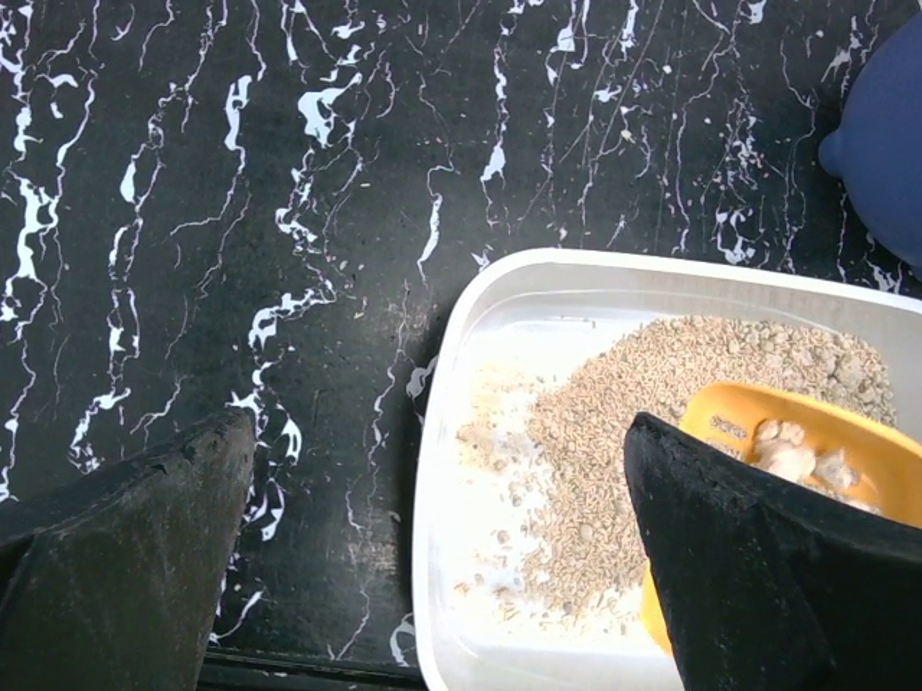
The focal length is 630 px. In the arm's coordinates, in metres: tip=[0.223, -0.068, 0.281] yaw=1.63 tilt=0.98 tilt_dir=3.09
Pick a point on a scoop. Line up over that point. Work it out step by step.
Scoop: pixel (909, 485)
Spot straight below the gripper: (375, 415)
Gap right in the picture ≈ 0.179 m
Gap up in the picture ≈ -0.024 m
Picture right, in the arm's axes = (cos(yaw), sin(yaw)) = (cos(1.63), sin(1.63)) = (-0.059, 0.998)
Picture up, in the arm's axes = (-sin(yaw), cos(yaw)) = (-0.998, -0.059)
Move = gap right × picture right + gap up × picture up = 0.179 × (-0.059, 0.998) + (-0.024) × (-0.998, -0.059) = (0.013, 0.180) m
Goal = tip + move = (0.223, -0.068) + (0.013, 0.180) = (0.236, 0.112) m
Distance to move = √(0.013² + 0.180²) = 0.180 m
Lined up before the move (within 0.02 m)? 0.180 ≥ 0.02, so no
